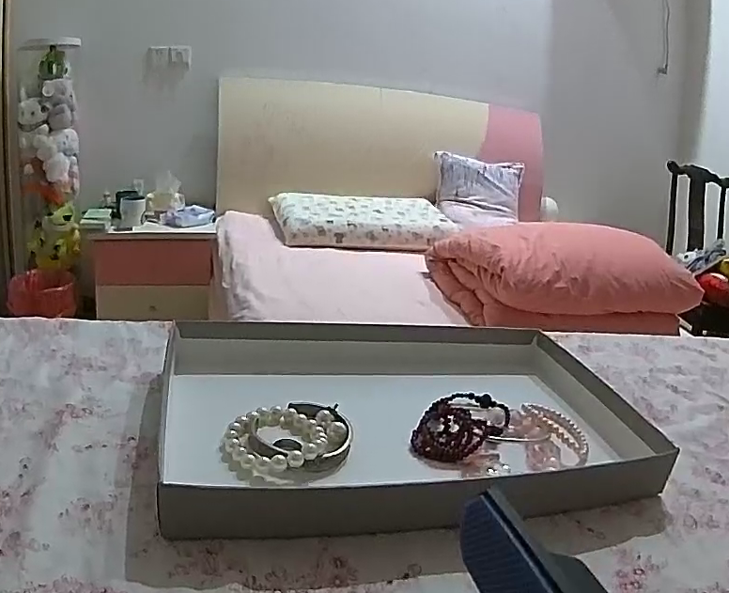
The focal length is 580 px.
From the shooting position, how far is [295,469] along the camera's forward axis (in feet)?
1.06

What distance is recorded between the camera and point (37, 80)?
1804mm

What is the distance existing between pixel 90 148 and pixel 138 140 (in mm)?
198

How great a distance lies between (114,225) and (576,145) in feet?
7.12

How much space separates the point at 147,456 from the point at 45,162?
6.391 ft

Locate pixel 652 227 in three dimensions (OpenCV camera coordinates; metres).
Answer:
(1.657, -0.397, 2.990)

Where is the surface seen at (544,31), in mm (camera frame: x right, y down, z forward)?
(923, -1247, 2494)

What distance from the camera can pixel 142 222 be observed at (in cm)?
201.6

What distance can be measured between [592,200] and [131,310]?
89.32 inches

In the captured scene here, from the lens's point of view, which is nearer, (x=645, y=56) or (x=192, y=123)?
(x=192, y=123)

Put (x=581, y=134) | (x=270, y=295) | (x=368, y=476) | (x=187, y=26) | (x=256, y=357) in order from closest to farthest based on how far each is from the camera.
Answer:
1. (x=368, y=476)
2. (x=256, y=357)
3. (x=270, y=295)
4. (x=187, y=26)
5. (x=581, y=134)

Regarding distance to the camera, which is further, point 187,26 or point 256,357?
point 187,26

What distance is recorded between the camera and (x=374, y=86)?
2337mm

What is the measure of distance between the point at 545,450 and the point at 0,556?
0.33 meters

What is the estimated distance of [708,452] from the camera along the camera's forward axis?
40.5 cm

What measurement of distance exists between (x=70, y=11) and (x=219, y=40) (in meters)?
0.61

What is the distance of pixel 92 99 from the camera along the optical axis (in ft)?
6.62

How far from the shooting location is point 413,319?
1482 mm

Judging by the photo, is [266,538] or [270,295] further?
[270,295]

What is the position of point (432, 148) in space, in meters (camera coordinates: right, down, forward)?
(0.308, -0.627, 2.424)

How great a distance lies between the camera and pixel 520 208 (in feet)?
8.51

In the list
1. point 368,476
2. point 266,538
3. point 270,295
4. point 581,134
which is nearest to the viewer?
point 266,538

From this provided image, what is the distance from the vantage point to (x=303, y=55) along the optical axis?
7.304 ft
